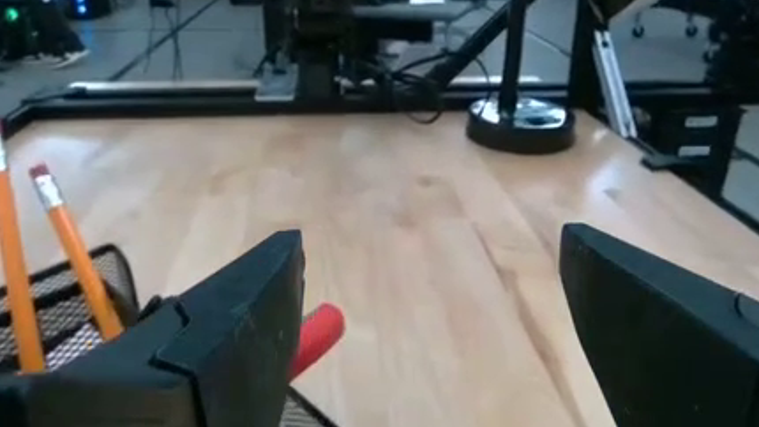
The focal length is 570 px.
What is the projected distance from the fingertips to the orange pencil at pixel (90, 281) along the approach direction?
9.3 centimeters
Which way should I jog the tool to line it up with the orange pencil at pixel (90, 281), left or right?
left
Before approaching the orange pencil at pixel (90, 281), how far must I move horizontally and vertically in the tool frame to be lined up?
12.1 centimeters left / 7.0 centimeters down
